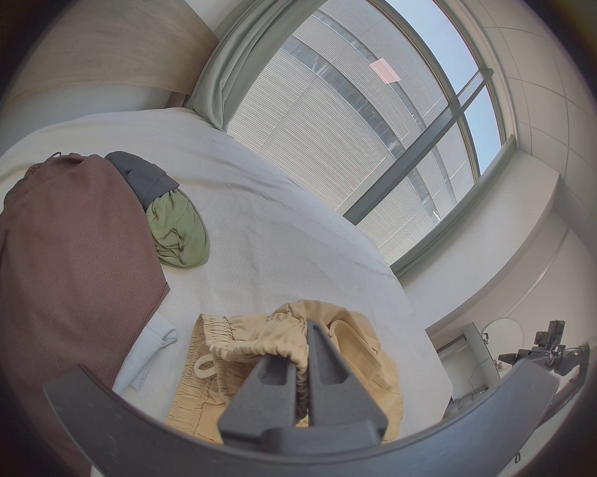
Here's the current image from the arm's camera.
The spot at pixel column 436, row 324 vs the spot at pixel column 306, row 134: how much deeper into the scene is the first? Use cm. approximately 28.0 cm
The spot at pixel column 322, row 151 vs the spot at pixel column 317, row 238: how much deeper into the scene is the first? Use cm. approximately 52.8 cm
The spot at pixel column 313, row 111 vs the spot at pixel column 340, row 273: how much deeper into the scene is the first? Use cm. approximately 41.9 cm
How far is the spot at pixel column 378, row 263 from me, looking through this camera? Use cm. approximately 106.2 cm
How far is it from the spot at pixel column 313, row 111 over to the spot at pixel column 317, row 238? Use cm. approximately 95.3 cm
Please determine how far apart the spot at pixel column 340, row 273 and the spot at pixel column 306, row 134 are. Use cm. approximately 102.8 cm
